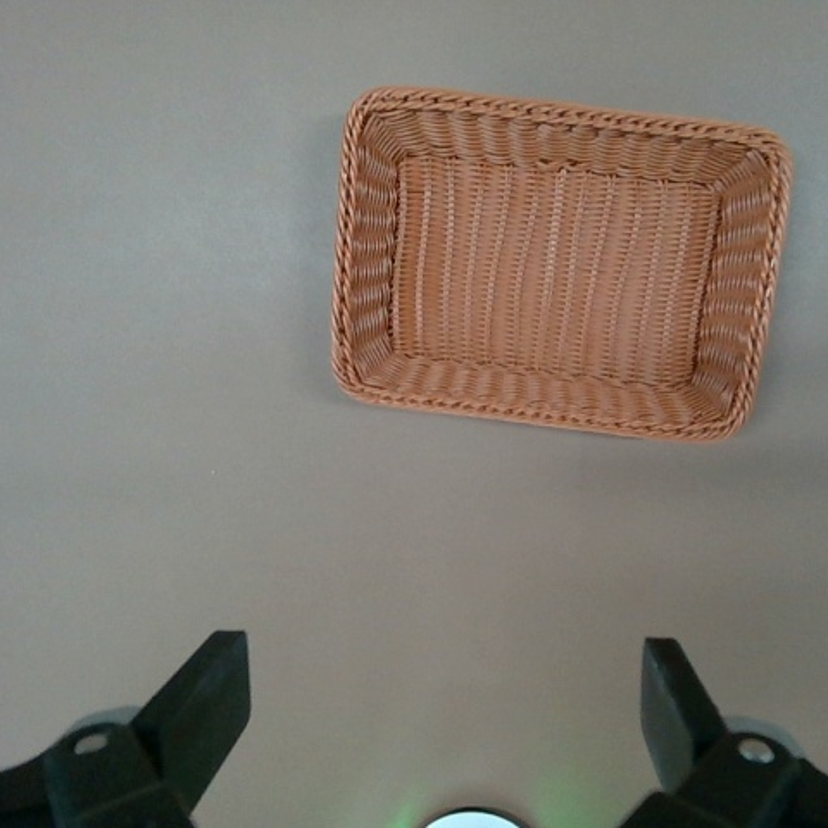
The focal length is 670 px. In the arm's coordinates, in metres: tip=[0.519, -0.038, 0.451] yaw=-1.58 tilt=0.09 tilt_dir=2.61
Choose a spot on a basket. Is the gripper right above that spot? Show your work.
Basket: pixel (366, 259)
Going straight down, the gripper lands at: (497, 418)
Offset right in the image: about -0.105 m
Offset up in the image: about 0.132 m
Image right, in the arm's axes = (cos(yaw), sin(yaw)) = (cos(-1.58), sin(-1.58)) = (-0.009, -1.000)
Image up, in the arm's axes = (-sin(yaw), cos(yaw)) = (1.000, -0.009)
Move = offset right * image right + offset up * image up = -0.105 * (-0.009, -1.000) + 0.132 * (1.000, -0.009) = (0.133, 0.104) m
New position = tip + move = (0.519, -0.038) + (0.133, 0.104) = (0.652, 0.066) m
Distance to move = sqrt(0.133^2 + 0.104^2) = 0.169 m
Lined up (within 0.02 m)? 0.169 >= 0.02, so no
